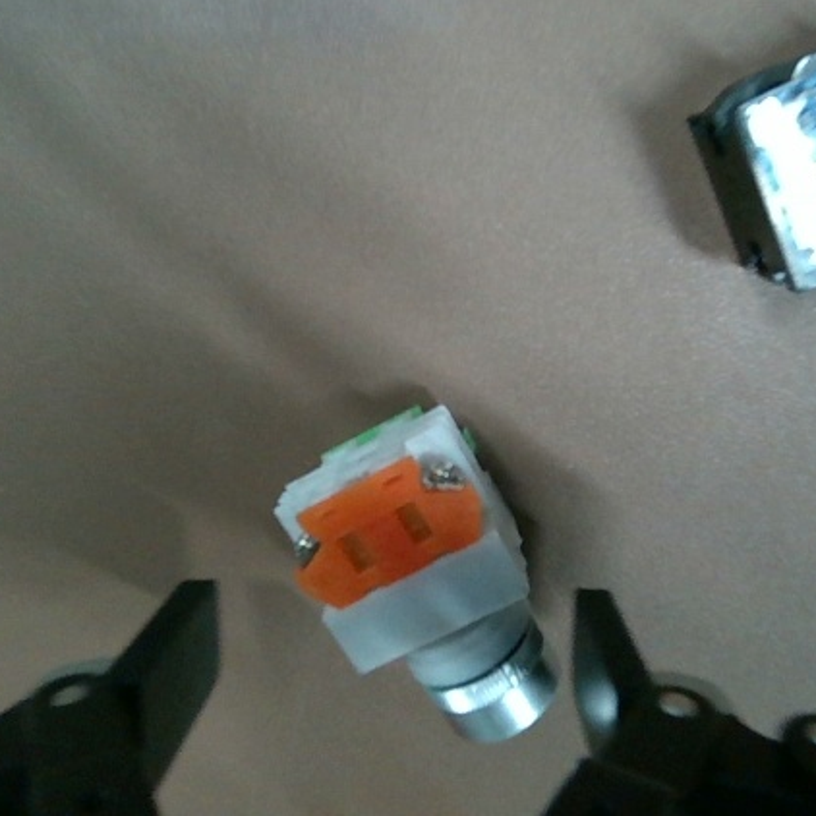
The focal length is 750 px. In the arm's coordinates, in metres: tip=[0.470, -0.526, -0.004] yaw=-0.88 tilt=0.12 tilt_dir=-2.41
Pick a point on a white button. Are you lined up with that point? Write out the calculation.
White button: pixel (408, 592)
Where the gripper would land: (396, 639)
Error right in the picture ≈ 0.005 m
Error up in the picture ≈ 0.028 m
Picture right, in the arm's axes = (cos(yaw), sin(yaw)) = (cos(-0.88), sin(-0.88)) = (0.637, -0.771)
Picture up, in the arm's axes = (-sin(yaw), cos(yaw)) = (0.771, 0.637)
Move = error right × picture right + error up × picture up = 0.005 × (0.637, -0.771) + 0.028 × (0.771, 0.637) = (0.025, 0.014) m
New position = tip + move = (0.470, -0.526) + (0.025, 0.014) = (0.495, -0.512) m
Length of the move = √(0.025² + 0.014²) = 0.029 m
Lined up (within 0.02 m)? 0.029 ≥ 0.02, so no
